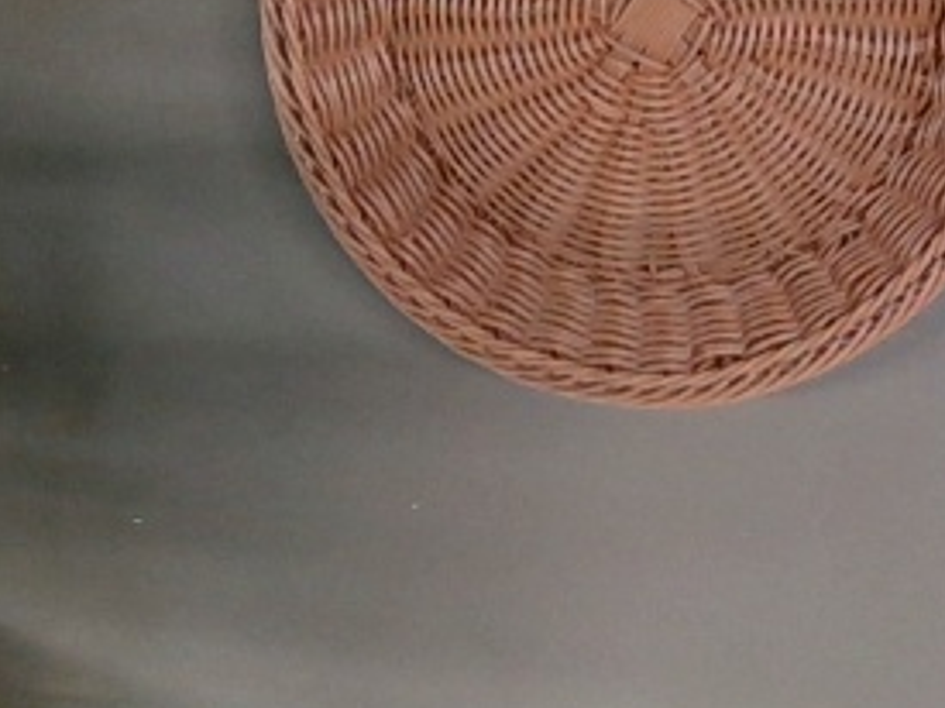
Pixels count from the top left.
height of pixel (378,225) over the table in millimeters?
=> 47
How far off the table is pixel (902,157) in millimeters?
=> 18
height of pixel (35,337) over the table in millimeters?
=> 0
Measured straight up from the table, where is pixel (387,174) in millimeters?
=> 31
